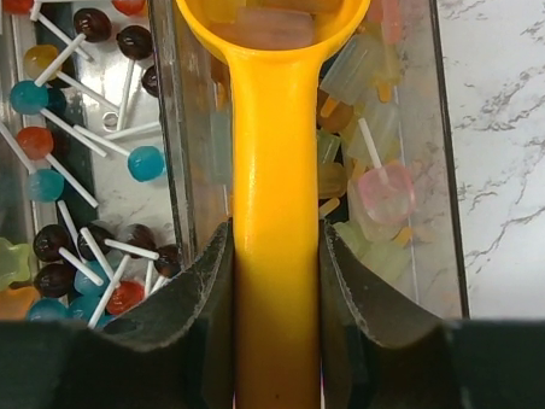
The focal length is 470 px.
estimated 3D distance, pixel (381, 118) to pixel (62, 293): 14.3 centimetres
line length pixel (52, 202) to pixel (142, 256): 4.9 centimetres
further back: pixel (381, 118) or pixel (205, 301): pixel (381, 118)
